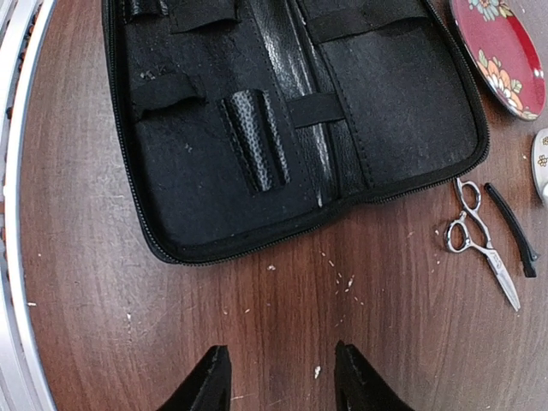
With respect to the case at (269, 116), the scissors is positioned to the right in the frame.
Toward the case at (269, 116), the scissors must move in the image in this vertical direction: up.
